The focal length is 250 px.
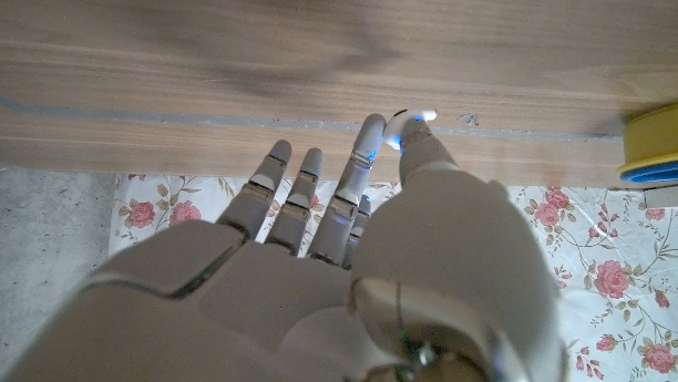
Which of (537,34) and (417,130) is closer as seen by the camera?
(417,130)

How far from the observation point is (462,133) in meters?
0.28

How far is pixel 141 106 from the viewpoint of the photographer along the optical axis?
223mm

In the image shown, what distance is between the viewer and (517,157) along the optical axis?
365mm

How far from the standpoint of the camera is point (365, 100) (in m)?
0.21

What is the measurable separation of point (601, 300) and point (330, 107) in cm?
74.4

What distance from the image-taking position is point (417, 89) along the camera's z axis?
19.6 centimetres

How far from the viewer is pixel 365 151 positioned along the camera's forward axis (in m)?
0.14

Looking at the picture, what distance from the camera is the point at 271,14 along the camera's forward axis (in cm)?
13.2

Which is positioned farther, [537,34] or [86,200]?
[86,200]

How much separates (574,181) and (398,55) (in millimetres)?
591

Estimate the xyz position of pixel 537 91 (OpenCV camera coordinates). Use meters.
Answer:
(0.159, -0.073, 0.199)

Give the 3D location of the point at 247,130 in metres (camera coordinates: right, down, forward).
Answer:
(-0.100, -0.061, 0.271)

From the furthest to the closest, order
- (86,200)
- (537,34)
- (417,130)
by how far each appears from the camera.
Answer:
(86,200), (537,34), (417,130)

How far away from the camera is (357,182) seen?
5.53 inches

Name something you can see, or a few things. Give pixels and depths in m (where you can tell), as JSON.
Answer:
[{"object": "airpod", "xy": [421, 115], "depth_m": 0.131}, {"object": "blue cup", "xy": [663, 173]}]

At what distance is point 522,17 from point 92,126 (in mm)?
382

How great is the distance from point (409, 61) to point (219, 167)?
1.175 feet
